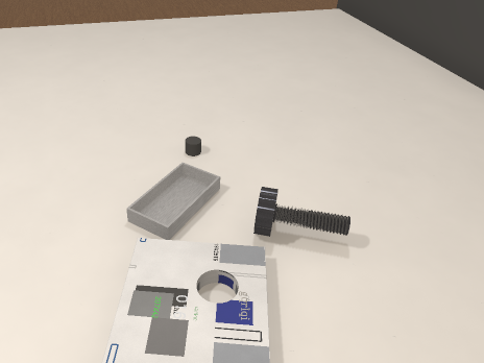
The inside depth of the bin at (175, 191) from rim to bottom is 0.6 inches.
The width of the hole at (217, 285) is 1.4 inches.
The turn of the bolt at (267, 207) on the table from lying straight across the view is 10 degrees.
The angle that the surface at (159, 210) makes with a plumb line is 90 degrees.
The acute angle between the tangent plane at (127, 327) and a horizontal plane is 0 degrees.
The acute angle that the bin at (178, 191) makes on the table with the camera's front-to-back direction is 25 degrees.
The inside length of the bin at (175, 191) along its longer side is 3.8 inches.
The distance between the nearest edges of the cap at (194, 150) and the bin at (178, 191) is 1.6 inches.
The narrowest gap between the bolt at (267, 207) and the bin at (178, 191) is 2.2 inches.
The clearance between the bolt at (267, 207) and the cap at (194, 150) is 5.0 inches.
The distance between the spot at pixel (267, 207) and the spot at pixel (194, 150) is 6.5 inches.
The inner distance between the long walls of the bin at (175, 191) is 1.9 inches.
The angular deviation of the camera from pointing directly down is 53 degrees.
